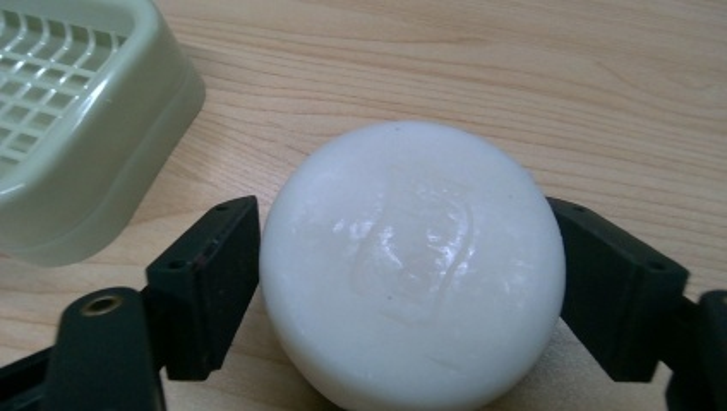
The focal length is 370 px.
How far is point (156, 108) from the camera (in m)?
0.118
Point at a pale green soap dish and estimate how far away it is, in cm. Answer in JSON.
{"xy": [102, 88], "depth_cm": 10.0}
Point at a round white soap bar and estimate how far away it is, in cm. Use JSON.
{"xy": [412, 264], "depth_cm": 6.7}
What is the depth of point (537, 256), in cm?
6.7
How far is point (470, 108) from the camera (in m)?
0.136
